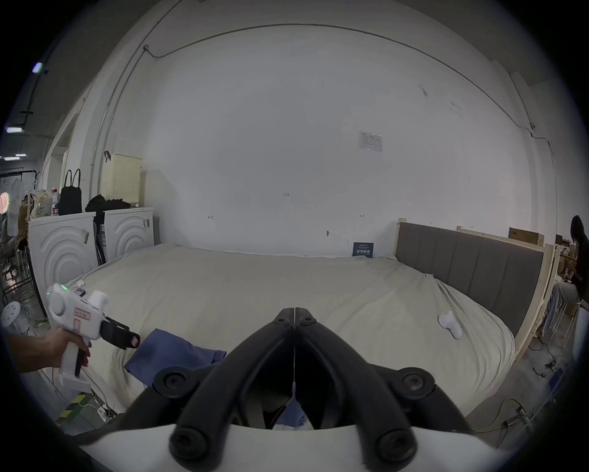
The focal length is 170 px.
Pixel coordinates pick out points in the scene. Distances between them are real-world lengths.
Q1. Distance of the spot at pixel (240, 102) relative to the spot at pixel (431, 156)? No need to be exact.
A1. 1.9 meters

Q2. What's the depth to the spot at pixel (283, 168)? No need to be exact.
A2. 1.3 meters

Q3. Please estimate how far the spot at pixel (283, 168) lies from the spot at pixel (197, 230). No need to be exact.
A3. 0.9 meters

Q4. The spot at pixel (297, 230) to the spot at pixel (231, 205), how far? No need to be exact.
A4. 0.6 meters

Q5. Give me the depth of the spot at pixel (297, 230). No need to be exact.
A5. 1.4 meters

